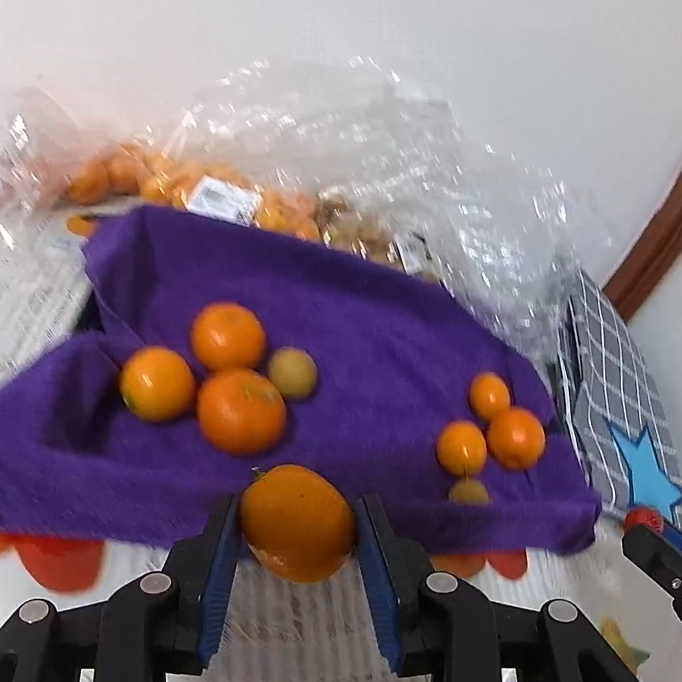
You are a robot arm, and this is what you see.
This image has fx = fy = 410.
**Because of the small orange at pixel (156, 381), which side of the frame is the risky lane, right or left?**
left

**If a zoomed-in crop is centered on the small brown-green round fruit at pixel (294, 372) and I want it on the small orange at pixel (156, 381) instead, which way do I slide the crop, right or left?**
left

